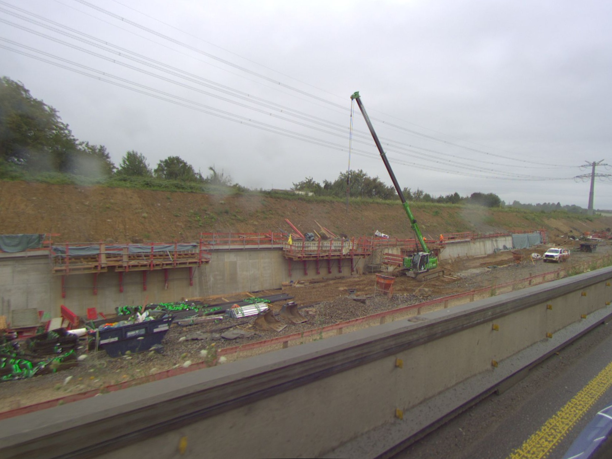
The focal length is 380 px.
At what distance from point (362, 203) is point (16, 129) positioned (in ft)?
164

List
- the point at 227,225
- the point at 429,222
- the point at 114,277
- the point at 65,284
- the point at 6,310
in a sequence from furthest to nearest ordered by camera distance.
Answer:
the point at 429,222 → the point at 227,225 → the point at 114,277 → the point at 65,284 → the point at 6,310

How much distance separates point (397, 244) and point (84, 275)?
39.7m

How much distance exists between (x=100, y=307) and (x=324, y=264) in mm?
22594

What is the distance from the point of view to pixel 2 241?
24916 millimetres

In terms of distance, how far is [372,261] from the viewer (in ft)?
157

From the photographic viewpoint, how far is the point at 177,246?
104 feet

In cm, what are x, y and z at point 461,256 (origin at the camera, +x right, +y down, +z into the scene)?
(2461, 408, 6017)

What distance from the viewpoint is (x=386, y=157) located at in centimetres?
3564

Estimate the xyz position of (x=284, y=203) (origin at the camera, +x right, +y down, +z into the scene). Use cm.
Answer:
(-287, -337, 5104)

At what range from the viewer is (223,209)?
4360 centimetres

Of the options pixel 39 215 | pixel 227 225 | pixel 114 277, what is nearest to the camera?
pixel 114 277

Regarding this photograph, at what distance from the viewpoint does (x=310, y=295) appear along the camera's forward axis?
3076 centimetres

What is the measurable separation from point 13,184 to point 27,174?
2.53 meters

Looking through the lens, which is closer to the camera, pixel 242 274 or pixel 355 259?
pixel 242 274

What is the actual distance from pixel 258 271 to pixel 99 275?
13843 mm

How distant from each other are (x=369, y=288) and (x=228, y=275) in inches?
510

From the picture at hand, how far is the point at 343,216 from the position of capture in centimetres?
5439

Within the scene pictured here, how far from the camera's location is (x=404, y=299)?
2877cm

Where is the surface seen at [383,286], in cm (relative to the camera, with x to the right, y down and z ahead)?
(590, 417, 2905)

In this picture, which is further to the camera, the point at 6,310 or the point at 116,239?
the point at 116,239

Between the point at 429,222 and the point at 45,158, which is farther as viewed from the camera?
the point at 429,222

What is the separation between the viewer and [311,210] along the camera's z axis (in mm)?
52032
